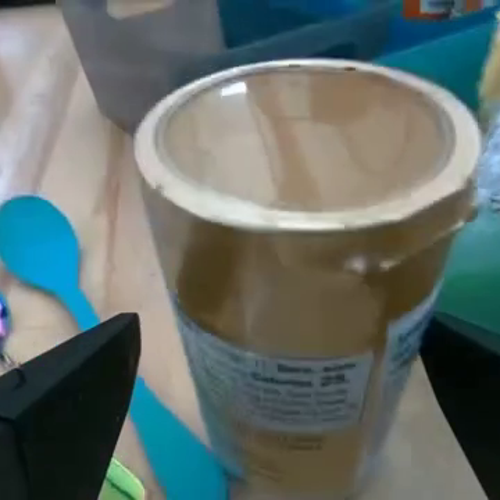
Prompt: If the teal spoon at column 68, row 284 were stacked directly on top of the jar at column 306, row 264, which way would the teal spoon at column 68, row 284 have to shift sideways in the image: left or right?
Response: right

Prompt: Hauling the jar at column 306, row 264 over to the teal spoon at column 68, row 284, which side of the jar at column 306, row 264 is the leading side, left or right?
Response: left

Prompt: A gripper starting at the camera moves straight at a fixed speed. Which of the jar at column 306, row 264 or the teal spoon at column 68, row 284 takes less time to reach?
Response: the jar

